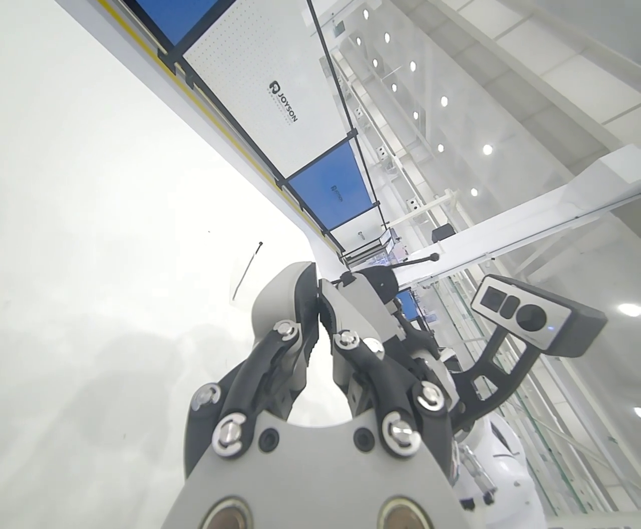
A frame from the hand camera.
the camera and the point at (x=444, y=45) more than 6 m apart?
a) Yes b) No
b) No
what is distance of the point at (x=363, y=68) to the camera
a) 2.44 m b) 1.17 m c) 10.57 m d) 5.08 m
d) 5.08 m
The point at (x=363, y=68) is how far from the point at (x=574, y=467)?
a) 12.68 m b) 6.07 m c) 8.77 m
c) 8.77 m
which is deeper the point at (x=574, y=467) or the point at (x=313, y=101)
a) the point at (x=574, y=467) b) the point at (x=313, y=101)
a) the point at (x=574, y=467)
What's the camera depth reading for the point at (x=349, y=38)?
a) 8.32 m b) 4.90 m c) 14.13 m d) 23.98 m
b) 4.90 m
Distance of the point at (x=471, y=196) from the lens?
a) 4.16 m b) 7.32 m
a) 4.16 m
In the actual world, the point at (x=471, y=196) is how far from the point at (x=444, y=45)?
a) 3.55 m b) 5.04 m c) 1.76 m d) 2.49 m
d) 2.49 m
